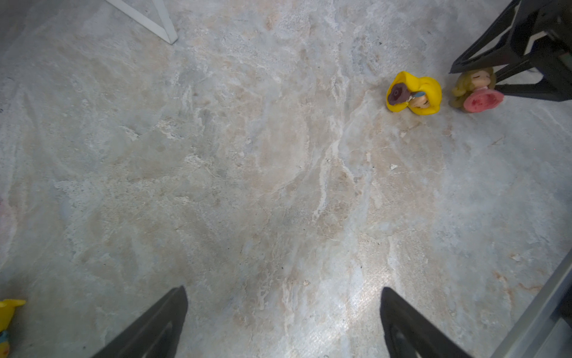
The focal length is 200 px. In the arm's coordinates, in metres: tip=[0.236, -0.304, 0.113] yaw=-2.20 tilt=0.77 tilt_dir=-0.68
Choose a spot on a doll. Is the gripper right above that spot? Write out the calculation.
Doll: at (412, 92)
Going straight down, the gripper lands at: (274, 274)
Gap right in the picture ≈ 0.148 m
Gap up in the picture ≈ 0.172 m
Picture right, in the arm's axes = (cos(yaw), sin(yaw)) = (cos(-2.20), sin(-2.20)) = (-0.589, -0.808)
Picture up, in the arm's axes = (-sin(yaw), cos(yaw)) = (0.808, -0.589)
Move = gap right × picture right + gap up × picture up = 0.148 × (-0.589, -0.808) + 0.172 × (0.808, -0.589) = (0.052, -0.221) m
New position = tip + move = (0.236, -0.304) + (0.052, -0.221) = (0.288, -0.525) m
Distance to move = √(0.052² + (-0.221)²) = 0.227 m
Lined up (within 0.02 m)? 0.227 ≥ 0.02, so no
